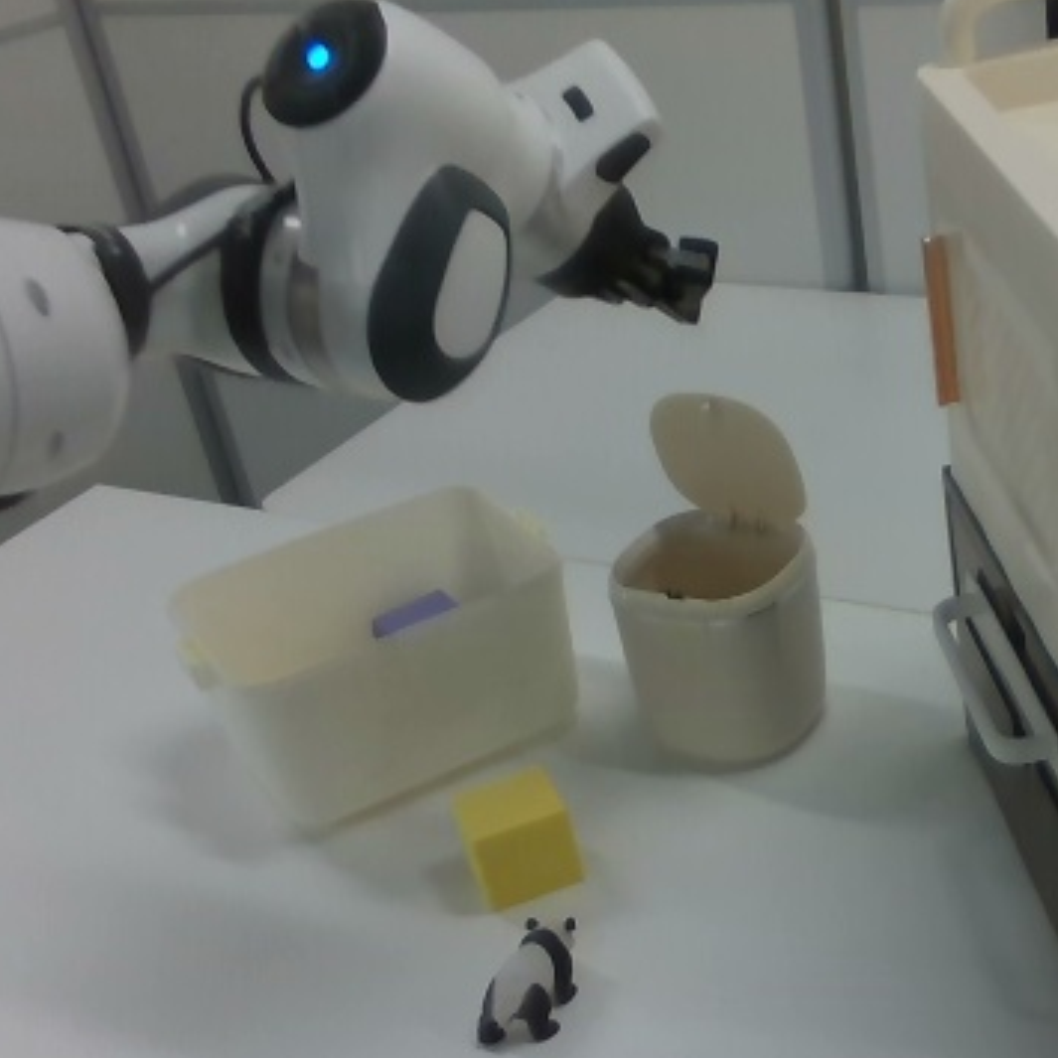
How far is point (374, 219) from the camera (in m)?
0.843
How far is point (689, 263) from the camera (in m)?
1.049
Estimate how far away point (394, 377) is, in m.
0.871
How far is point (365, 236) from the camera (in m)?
0.845
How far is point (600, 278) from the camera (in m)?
1.019
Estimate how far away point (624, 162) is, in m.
0.956
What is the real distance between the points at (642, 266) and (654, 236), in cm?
1.9
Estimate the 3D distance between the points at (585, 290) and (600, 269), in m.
0.020
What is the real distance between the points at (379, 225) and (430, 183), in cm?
3.3
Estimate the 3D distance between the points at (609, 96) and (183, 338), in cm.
25.2
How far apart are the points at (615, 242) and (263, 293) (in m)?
0.213
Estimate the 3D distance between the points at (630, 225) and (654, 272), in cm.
4.6
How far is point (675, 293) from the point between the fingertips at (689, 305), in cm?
4.8
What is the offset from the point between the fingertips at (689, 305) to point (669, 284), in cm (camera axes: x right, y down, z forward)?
-1.0, -0.2, -5.2
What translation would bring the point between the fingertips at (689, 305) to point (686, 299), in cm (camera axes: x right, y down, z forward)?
0.2, 0.9, -5.9
